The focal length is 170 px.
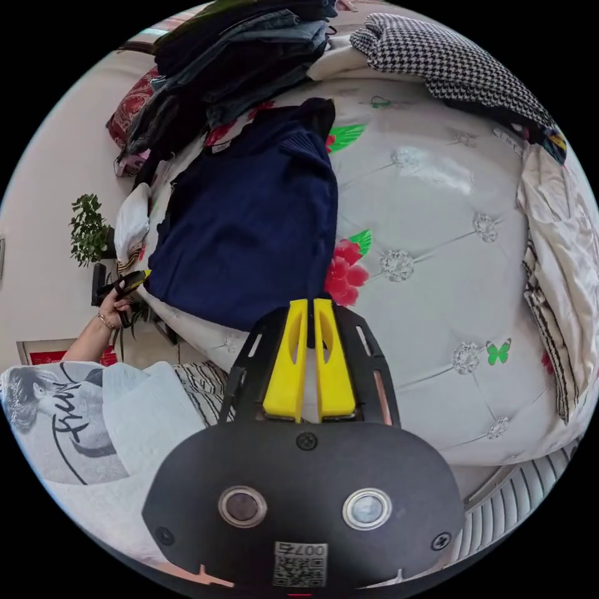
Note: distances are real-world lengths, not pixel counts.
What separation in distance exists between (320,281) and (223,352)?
0.216 m

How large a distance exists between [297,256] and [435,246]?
0.162 metres

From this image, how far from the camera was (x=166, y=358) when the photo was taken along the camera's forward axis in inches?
70.76

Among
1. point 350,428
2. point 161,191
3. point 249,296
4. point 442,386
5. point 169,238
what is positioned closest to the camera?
point 350,428

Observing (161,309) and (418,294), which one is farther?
(161,309)

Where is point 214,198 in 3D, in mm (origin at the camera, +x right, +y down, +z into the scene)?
(-173, -217, 289)

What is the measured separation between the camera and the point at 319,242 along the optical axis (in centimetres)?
19.5

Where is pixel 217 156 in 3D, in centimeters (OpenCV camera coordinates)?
(-20.1, -36.0, 30.3)

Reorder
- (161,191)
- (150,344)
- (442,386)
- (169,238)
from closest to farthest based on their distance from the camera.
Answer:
(442,386) → (169,238) → (161,191) → (150,344)

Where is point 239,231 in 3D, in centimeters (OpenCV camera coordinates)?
(-9.4, -11.5, 25.0)

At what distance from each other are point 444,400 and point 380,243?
19.0cm

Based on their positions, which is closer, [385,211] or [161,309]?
[385,211]

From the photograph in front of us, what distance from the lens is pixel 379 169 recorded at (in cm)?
16.8

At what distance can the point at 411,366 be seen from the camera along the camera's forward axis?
0.513 ft

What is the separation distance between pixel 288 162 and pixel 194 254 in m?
0.238

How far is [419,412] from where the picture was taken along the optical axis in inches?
5.81

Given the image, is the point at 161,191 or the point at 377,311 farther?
the point at 161,191

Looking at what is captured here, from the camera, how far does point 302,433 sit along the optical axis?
4.6cm

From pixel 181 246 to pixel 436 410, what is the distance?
519 mm

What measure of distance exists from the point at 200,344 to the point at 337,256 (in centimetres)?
31.4

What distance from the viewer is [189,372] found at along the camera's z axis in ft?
1.221

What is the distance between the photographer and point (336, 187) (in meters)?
0.184

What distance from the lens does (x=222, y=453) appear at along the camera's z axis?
0.039m
